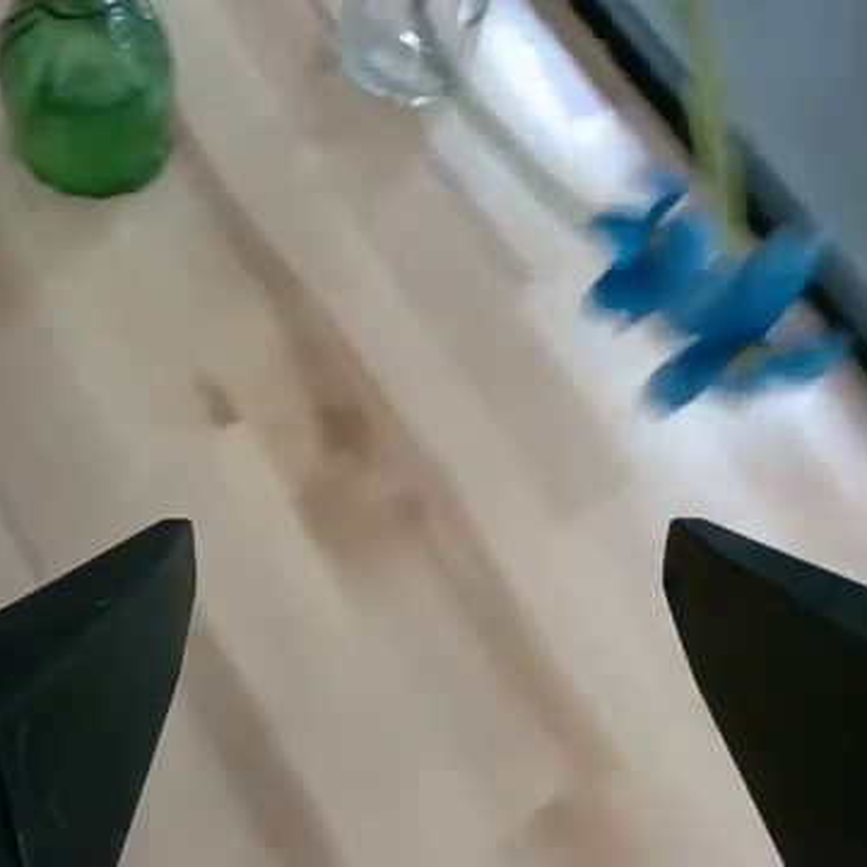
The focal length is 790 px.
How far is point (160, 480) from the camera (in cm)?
28.1
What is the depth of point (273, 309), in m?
0.32
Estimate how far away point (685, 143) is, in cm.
40.6
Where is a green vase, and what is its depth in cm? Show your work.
Pixel: (83, 56)
Endpoints: (3, 98), (169, 98)
Size in pixels = 169 - 3 = 166 px
Actual size ≈ 5.8 cm
Depth = focal length * actual size / size in pixels = 790 * 5.8 / 166 = 27.6 cm
